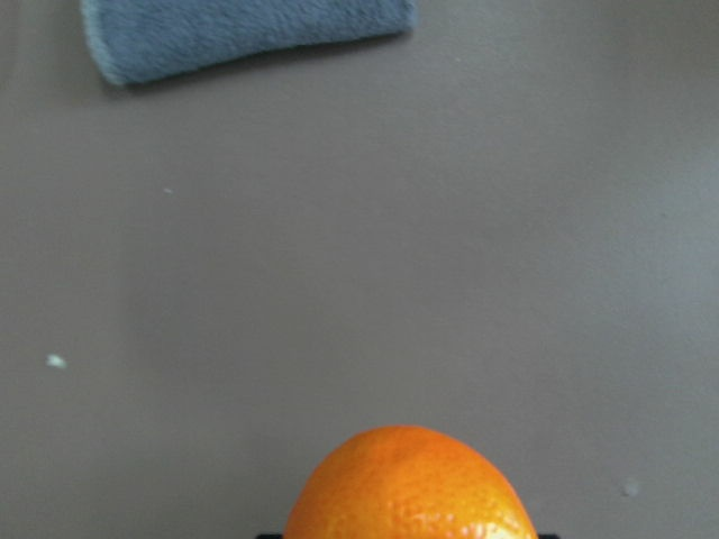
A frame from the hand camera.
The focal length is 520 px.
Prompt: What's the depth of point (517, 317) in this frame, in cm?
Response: The depth is 19.6 cm.

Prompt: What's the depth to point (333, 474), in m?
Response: Depth: 0.127 m.

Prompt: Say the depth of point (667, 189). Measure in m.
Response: It's about 0.197 m away.

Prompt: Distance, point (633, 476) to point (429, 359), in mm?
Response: 85 mm

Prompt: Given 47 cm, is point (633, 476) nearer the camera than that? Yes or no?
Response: Yes.

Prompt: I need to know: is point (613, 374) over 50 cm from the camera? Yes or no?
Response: No.

